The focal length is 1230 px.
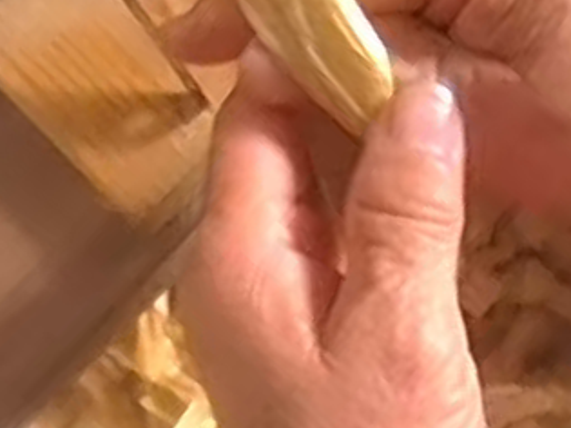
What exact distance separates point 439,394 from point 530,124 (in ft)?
0.198

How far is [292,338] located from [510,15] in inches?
3.07

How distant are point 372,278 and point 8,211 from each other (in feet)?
0.585

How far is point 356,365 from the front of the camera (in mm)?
230

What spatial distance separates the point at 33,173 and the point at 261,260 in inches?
6.11

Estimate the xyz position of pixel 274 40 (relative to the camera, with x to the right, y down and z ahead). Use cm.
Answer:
(-0.2, -3.6, 25.6)

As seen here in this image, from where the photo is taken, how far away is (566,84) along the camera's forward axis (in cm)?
24.5

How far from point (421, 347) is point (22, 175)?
19.0cm

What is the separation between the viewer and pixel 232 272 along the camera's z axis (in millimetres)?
246

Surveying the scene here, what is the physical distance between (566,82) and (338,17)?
0.048m

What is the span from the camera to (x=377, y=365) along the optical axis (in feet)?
0.749

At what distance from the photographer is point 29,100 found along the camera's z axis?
1.217 feet

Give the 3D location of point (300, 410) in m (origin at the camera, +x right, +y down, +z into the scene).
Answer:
(0.003, 0.037, 0.232)

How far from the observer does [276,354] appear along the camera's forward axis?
23.7cm

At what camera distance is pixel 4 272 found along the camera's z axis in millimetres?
377

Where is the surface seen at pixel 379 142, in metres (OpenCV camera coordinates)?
(0.019, -0.014, 0.247)

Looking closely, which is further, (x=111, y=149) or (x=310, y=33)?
(x=111, y=149)

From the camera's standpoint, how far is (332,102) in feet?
0.841

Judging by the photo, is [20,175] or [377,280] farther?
[20,175]

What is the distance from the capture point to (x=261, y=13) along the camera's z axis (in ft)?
0.841
